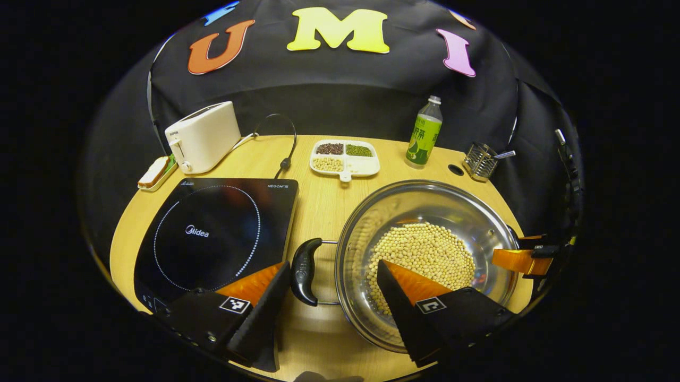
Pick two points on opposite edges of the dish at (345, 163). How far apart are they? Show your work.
True size ≈ 15.2 cm
Edge pixels: (310, 161), (379, 161)
Size in the image = 379 - 310 = 69 px
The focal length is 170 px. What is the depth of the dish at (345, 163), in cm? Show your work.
Depth = focal length * true size / size in the image = 170 * 15.2 / 69 = 37.4 cm
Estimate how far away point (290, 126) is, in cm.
52.1
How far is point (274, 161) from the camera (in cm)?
37.4
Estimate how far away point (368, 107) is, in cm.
48.6
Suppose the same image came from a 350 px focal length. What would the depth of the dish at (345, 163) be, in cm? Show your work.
Depth = focal length * true size / size in the image = 350 * 15.2 / 69 = 77.1 cm
